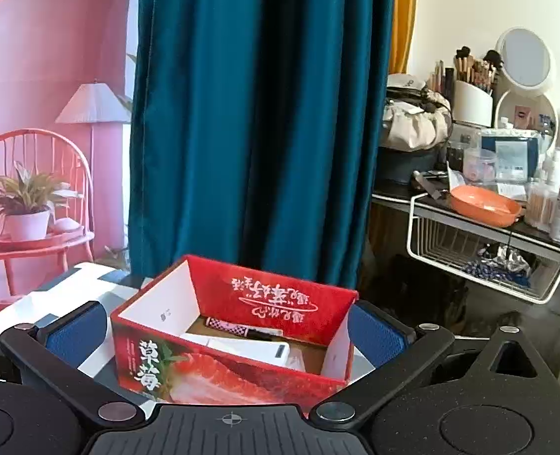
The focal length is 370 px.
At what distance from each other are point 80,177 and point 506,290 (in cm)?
111.7

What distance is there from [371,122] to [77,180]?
2.739ft

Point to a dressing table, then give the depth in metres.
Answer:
(532, 233), 0.574 metres

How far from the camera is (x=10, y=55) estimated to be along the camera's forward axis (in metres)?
0.712

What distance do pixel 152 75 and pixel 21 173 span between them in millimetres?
578

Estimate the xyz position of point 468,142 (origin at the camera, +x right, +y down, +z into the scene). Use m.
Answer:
(0.506, -0.217, 0.876)

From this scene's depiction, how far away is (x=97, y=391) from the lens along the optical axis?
59 mm

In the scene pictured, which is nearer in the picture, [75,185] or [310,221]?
[310,221]

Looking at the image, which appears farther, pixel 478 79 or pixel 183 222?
pixel 478 79

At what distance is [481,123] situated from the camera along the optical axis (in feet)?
2.895

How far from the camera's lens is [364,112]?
25.74 inches

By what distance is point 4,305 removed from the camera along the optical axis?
2.928 feet

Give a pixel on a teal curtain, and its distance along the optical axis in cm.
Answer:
(259, 67), 57.8 cm

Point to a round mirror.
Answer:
(524,56)

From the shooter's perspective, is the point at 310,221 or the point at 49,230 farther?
the point at 49,230

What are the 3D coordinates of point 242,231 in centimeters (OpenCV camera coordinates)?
(-7.4, 0.9, 72.3)

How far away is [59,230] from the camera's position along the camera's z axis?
3.206 feet

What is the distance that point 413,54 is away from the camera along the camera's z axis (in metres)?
1.007

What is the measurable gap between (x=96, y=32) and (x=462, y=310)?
4.493 ft

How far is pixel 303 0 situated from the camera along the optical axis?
0.547 m
